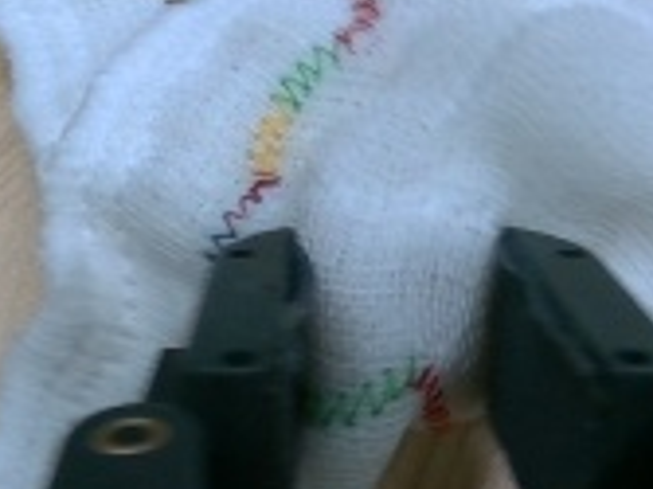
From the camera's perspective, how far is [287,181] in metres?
0.105

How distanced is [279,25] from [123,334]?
0.046 metres

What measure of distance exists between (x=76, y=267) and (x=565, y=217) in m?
0.060

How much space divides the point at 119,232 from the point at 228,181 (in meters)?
0.015

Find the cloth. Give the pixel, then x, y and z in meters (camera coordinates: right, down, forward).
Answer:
[604,111], at (0.031, -0.015, 0.097)

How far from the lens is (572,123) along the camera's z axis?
9.7 centimetres

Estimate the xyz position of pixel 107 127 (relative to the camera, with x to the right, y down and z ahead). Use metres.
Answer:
(-0.028, -0.015, 0.111)

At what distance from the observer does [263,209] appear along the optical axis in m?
0.104

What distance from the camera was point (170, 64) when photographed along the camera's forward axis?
0.116 m

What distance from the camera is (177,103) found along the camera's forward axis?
111 mm

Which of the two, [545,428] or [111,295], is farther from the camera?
[111,295]

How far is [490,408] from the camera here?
9.6 cm

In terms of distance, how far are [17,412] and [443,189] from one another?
2.38 inches

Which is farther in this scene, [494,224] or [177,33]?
[177,33]

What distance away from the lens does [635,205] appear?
0.317ft

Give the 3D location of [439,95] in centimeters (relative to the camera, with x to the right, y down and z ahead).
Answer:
(1.4, -1.8, 10.3)

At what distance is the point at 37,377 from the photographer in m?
0.106
